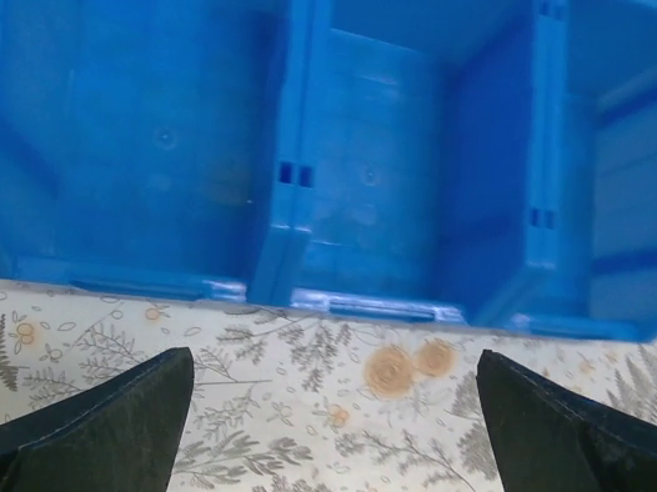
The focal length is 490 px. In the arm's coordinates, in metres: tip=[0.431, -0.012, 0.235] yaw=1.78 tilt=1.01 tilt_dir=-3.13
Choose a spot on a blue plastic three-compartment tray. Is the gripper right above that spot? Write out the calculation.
Blue plastic three-compartment tray: pixel (495, 162)
Spot straight below the gripper: (249, 357)
Error right in the picture ≈ 0.152 m
Error up in the picture ≈ 0.131 m
Picture right, in the arm's axes = (cos(yaw), sin(yaw)) = (cos(1.78), sin(1.78)) = (-0.208, 0.978)
Picture up, in the arm's axes = (-sin(yaw), cos(yaw)) = (-0.978, -0.208)
Move = error right * picture right + error up * picture up = 0.152 * (-0.208, 0.978) + 0.131 * (-0.978, -0.208) = (-0.160, 0.121) m
Goal = tip + move = (0.431, -0.012) + (-0.160, 0.121) = (0.271, 0.109) m
Length of the move = sqrt((-0.160)^2 + 0.121^2) = 0.201 m
Lined up (within 0.02 m)? 0.201 >= 0.02, so no
